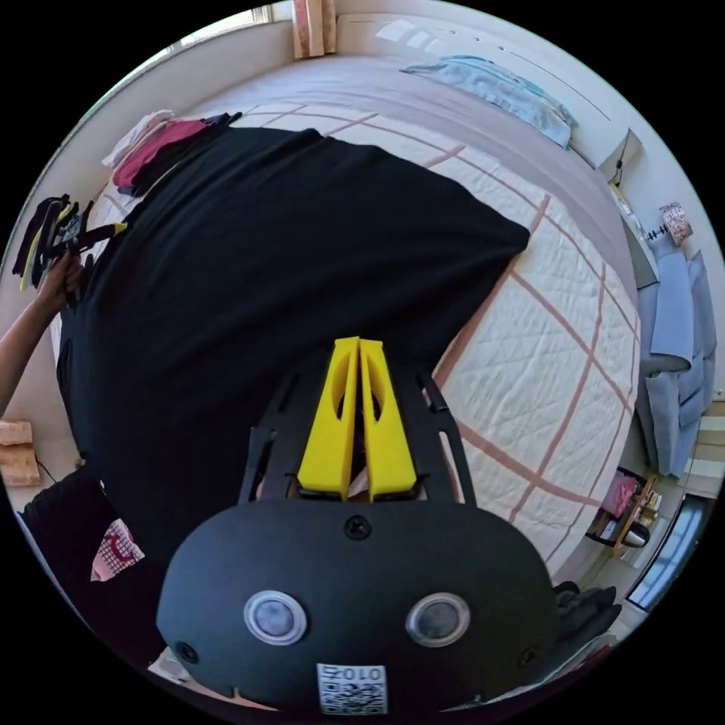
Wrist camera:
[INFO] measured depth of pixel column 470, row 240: 22.1cm
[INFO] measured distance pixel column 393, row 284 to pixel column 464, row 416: 15.9cm
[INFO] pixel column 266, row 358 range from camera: 19.9cm
